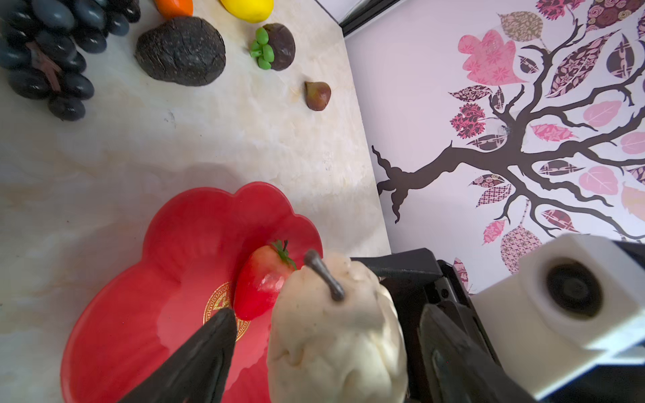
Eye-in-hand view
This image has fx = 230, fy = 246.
- Compared to the strawberry near 262,282, does the bowl near 139,297 lie to the left or the right in this wrist-camera image?
1) left
2) right
- 1) left
- Would the gripper fingertips overshoot the bowl near 139,297 given a forward move of 40 mm?
1) Yes
2) No
- 2) No
